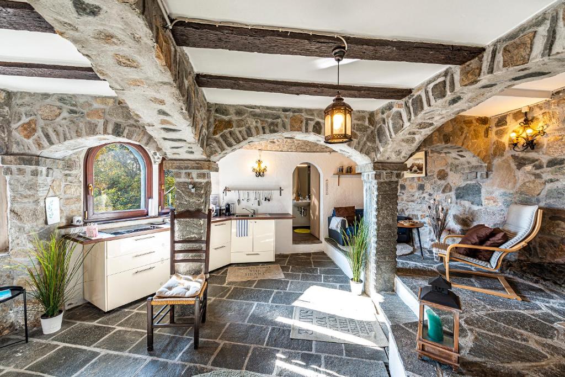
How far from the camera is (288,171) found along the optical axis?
4891 millimetres

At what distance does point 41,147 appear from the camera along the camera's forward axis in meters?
2.36

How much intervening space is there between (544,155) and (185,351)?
14.8 ft

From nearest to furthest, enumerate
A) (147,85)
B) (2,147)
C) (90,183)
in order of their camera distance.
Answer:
(147,85), (2,147), (90,183)

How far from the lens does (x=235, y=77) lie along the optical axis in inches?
77.9

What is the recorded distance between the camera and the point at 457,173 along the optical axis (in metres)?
4.11

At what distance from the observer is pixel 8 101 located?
90.0 inches

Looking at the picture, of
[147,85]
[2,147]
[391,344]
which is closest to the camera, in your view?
[147,85]

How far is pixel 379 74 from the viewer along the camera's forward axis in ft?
6.36

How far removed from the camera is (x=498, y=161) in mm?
3432

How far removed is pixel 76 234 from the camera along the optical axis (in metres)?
2.78

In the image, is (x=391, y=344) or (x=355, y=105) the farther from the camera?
(x=355, y=105)

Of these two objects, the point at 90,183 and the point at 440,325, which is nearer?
the point at 440,325

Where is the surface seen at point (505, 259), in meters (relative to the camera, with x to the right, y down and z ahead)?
(3.05, 0.97, 3.21)

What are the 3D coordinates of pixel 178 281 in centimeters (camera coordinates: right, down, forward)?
(-102, 91, 230)

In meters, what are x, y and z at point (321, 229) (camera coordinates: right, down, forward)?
(0.85, 0.88, 5.06)

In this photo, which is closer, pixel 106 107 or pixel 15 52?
pixel 15 52

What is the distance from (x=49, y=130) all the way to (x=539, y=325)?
4901mm

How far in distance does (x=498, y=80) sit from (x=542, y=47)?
0.33 meters

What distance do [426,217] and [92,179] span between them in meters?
5.51

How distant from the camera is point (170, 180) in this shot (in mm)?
3926

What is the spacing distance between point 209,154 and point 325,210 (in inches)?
124

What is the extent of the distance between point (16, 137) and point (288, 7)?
9.53ft
